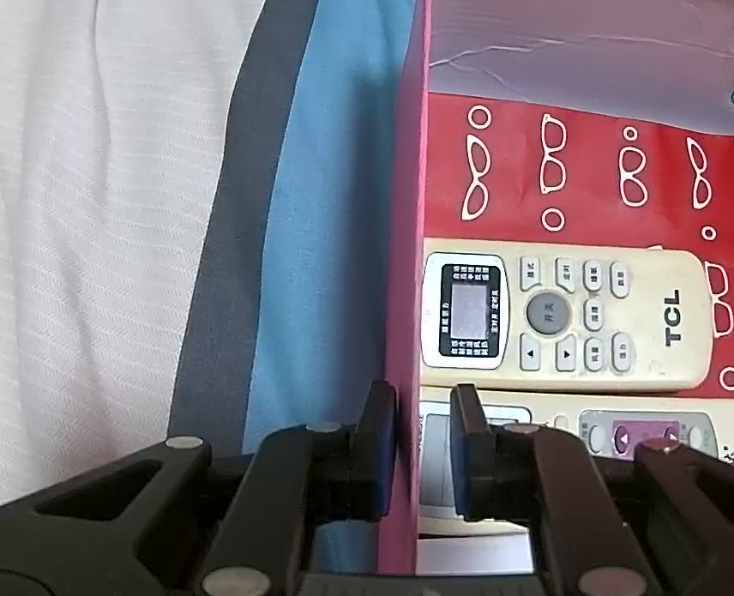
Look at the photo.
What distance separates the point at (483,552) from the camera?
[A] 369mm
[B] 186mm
B
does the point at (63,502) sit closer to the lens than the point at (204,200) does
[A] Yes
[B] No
A
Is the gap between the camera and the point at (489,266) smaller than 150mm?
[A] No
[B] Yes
A
